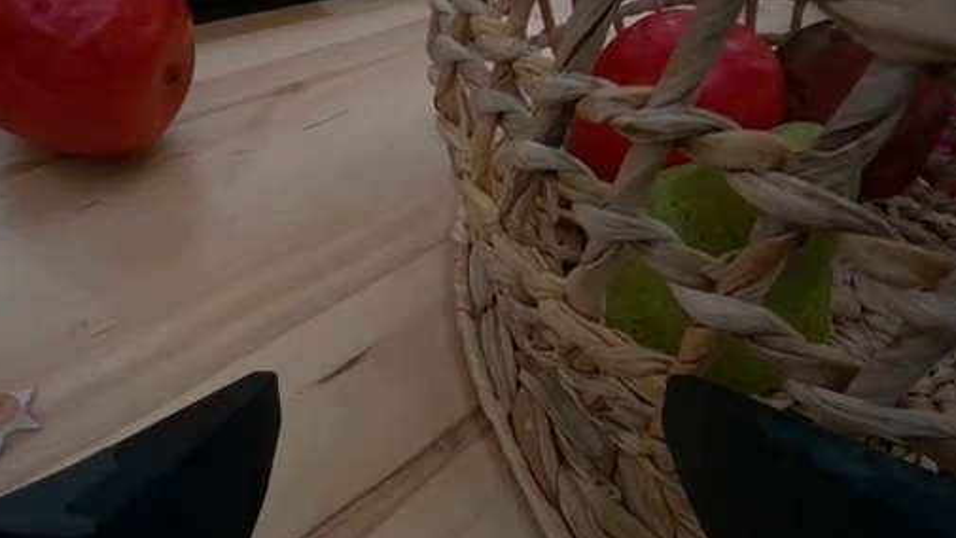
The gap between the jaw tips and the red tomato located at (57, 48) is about 19.1 centimetres.
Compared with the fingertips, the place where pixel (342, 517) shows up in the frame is lower.
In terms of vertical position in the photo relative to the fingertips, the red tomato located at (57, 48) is further up.
